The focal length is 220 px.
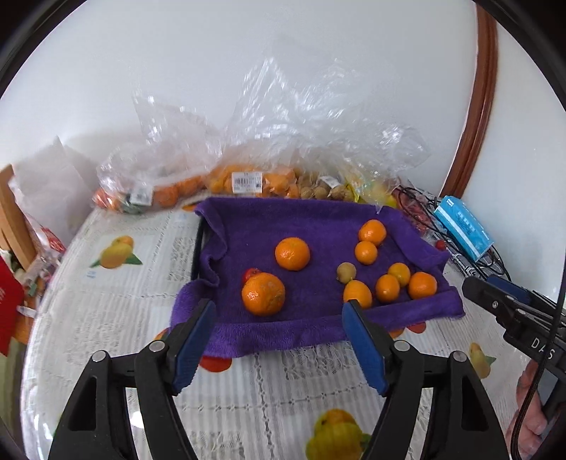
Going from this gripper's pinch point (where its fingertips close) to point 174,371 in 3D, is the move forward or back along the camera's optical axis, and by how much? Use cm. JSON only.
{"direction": "back", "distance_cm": 7.0}

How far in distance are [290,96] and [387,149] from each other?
0.428ft

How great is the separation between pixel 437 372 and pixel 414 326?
20.7 centimetres

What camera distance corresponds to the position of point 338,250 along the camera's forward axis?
11.97 inches

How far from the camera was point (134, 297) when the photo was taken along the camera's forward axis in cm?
20.4

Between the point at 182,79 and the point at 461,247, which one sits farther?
the point at 461,247

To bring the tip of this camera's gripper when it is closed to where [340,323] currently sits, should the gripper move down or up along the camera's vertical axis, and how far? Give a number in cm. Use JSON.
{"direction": "down", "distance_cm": 3.7}

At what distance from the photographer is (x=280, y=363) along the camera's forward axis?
0.182m

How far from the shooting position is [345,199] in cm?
39.9

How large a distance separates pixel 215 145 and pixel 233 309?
0.657 feet

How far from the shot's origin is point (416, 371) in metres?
0.056

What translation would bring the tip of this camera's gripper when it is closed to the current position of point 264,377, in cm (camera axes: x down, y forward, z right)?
(8.4, 4.0, -1.3)

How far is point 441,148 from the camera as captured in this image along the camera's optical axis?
479 mm

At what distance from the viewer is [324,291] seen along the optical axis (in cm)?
24.8

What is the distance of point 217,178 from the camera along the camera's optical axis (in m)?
0.367

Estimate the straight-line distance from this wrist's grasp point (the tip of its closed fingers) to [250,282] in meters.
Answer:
0.074

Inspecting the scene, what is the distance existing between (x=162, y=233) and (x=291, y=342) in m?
0.233

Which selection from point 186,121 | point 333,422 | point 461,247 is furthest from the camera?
point 461,247

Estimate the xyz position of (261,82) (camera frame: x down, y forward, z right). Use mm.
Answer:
(-202, 214, -22)

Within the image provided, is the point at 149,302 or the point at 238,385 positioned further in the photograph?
the point at 149,302

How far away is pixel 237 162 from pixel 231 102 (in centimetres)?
16.4

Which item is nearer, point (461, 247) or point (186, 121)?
point (186, 121)

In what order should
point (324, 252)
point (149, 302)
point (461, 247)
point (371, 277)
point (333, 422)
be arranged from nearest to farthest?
point (333, 422)
point (149, 302)
point (371, 277)
point (324, 252)
point (461, 247)

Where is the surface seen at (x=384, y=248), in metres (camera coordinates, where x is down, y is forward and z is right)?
(0.005, 0.321, 0.169)

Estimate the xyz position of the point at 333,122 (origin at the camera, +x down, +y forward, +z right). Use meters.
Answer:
(-0.170, 0.261, 0.075)

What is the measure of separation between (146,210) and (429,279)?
434 mm

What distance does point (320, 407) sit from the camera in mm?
152
